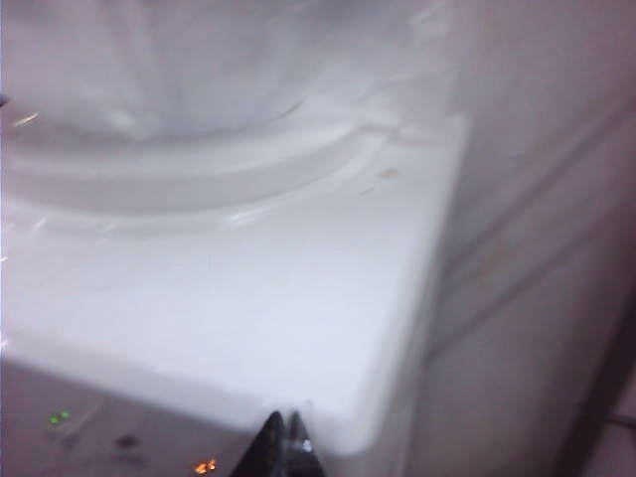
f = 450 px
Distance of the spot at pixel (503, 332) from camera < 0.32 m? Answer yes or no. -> No
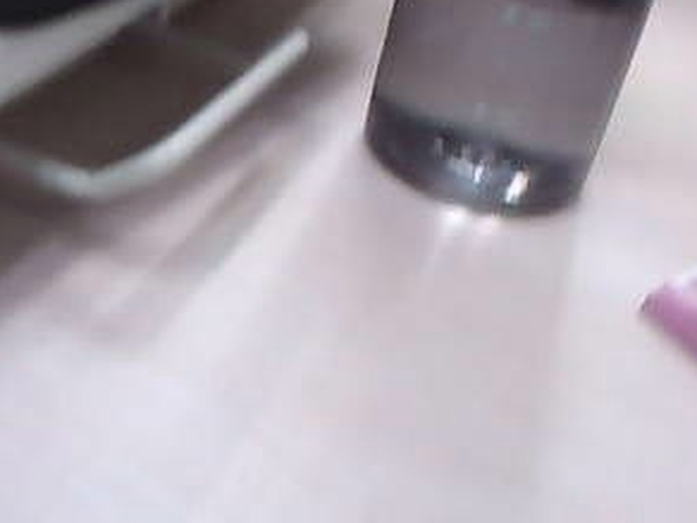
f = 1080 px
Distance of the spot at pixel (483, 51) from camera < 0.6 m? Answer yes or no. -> Yes
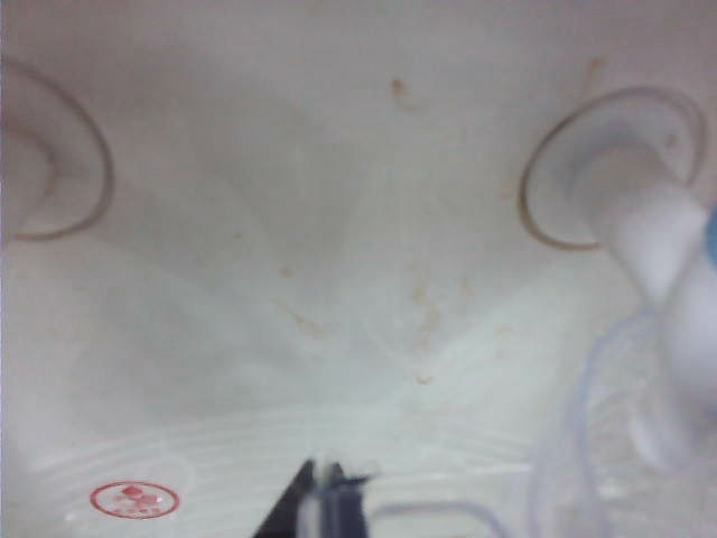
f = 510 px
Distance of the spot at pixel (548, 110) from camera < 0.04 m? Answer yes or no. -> No
